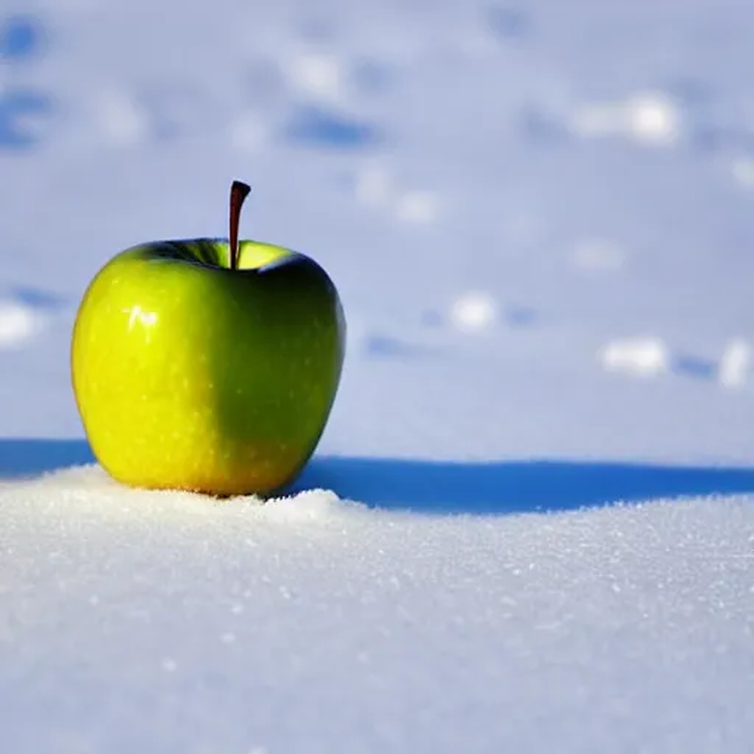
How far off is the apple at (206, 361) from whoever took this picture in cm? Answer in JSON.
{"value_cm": 56.2}
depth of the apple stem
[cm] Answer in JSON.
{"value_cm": 60.1}
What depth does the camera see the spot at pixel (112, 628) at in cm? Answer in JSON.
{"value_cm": 46.1}
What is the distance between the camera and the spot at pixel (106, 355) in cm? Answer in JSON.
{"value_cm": 57.0}
